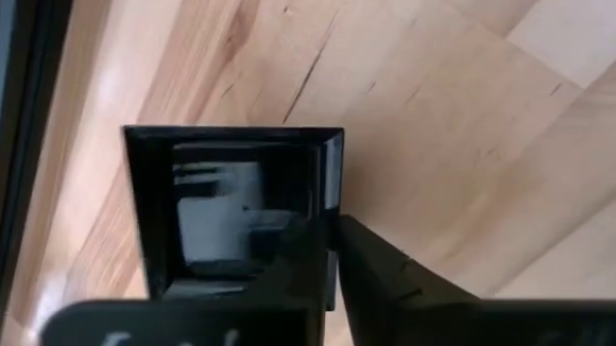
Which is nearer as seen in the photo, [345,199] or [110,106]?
[345,199]

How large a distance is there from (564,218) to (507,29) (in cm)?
5.3

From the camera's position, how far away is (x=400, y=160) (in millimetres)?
104

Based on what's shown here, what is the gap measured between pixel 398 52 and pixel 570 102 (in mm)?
44

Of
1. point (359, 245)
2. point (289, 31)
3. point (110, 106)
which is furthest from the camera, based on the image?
point (110, 106)

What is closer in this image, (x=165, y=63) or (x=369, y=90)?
(x=369, y=90)

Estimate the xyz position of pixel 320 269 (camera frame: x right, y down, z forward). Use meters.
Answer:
(0.002, 0.020, 0.071)

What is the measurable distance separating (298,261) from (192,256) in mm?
60

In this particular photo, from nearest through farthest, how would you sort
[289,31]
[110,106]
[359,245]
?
[359,245]
[289,31]
[110,106]

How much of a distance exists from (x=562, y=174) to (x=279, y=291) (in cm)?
8.1

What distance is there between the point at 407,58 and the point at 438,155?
29mm

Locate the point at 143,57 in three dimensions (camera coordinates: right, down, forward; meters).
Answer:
(-0.060, -0.042, 0.124)

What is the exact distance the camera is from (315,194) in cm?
10.9

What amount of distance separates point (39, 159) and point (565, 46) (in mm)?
206

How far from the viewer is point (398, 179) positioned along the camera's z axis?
106 mm

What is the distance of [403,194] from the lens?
0.11m

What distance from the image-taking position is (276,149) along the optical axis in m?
0.10

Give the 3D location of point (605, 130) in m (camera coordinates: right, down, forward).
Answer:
(0.074, -0.011, 0.085)

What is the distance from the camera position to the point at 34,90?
138 millimetres

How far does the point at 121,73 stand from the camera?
0.423 ft

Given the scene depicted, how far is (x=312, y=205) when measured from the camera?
0.11 meters

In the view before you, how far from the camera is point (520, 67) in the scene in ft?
0.29

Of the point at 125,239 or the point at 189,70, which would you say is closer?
the point at 189,70
